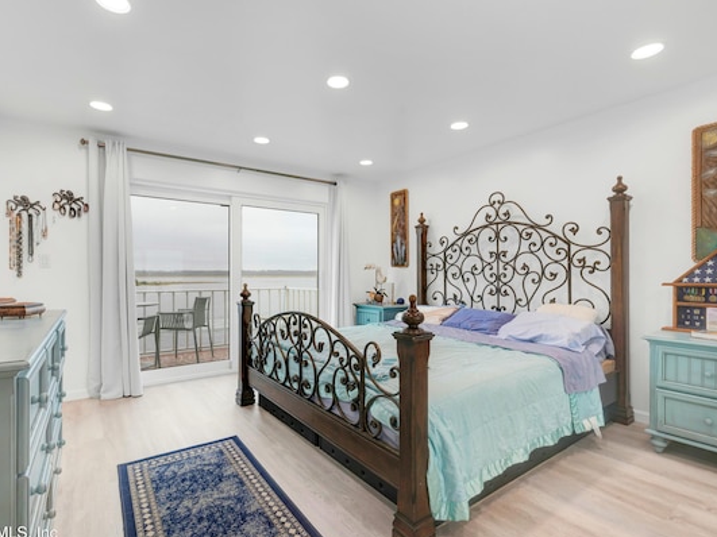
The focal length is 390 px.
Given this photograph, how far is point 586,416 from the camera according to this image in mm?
2591

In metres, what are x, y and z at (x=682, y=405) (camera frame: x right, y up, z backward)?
(2.07, -0.88, -2.57)

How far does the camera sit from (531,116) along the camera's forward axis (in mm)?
3441

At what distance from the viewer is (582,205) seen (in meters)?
3.50

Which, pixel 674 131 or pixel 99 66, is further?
pixel 674 131

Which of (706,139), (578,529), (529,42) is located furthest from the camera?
(706,139)

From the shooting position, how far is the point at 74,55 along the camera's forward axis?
2349mm

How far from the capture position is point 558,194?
145 inches

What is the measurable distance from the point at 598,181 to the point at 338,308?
3174 millimetres

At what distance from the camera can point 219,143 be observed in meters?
4.01

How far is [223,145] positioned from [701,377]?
4.36m

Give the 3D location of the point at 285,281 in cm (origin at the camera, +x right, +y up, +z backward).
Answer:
(-98, -17, -511)

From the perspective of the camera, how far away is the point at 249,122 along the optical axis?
11.3ft

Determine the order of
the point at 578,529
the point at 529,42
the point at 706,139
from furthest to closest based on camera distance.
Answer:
the point at 706,139, the point at 529,42, the point at 578,529

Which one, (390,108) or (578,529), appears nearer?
(578,529)

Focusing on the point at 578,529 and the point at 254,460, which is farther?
the point at 254,460

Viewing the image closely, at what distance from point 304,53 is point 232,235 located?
2585mm

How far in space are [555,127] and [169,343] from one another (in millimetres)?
4555

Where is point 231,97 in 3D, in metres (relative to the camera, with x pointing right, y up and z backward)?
(-0.99, 1.32, -2.98)

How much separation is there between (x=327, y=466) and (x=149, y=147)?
138 inches

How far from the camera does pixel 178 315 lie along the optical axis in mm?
4339

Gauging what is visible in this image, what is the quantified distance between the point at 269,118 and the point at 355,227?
2378 mm

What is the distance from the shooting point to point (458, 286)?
14.8 ft
